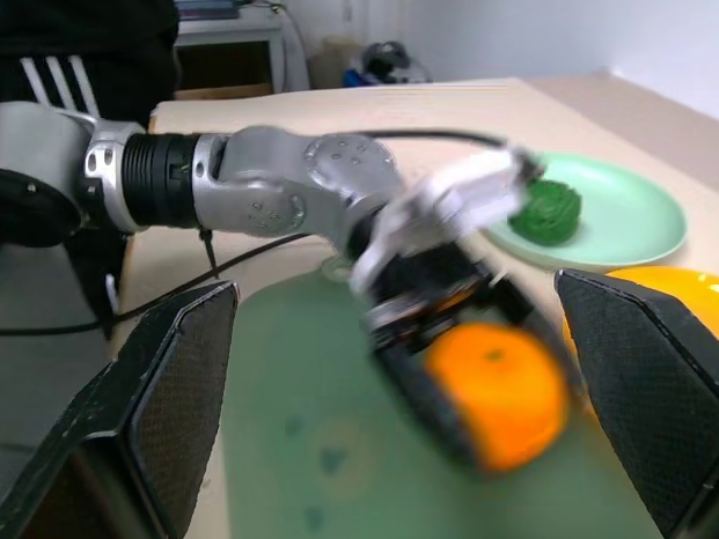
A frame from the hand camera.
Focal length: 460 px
Operator: Which lies at a shorter distance from the camera: the spot at (417, 384) or the spot at (23, 63)?
Robot: spot at (417, 384)
Operator: distance from camera to the mat at (312, 451) (cm)? Roughly is fine. Just the number.
Robot: 25
Operator: Which of the spot at (181, 450) and the spot at (409, 248) is at the front, depth-wise?
Robot: spot at (181, 450)
Operator: Guess how far the spot at (500, 394) is from the lens. Give it in cm. Roughly is fine. Just the number.
Robot: 20
Operator: How far does the camera sit from the spot at (293, 193) (cm)? Roughly is fine. Just the number.
Robot: 26
